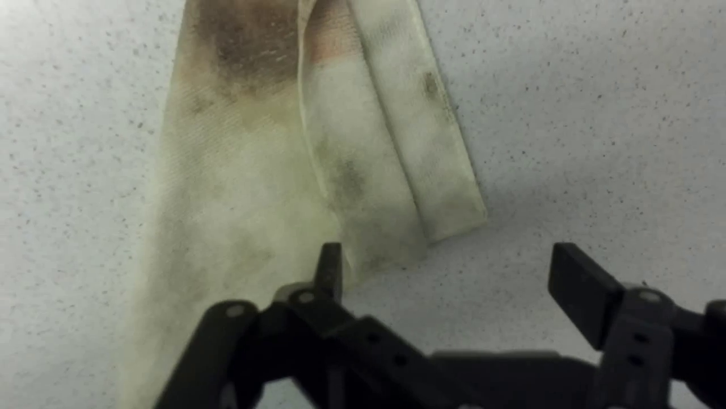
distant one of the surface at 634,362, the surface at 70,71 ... surface at 70,71
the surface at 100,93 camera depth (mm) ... 208
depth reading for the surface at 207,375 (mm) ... 88
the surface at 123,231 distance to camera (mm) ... 236
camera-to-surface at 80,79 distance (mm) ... 205
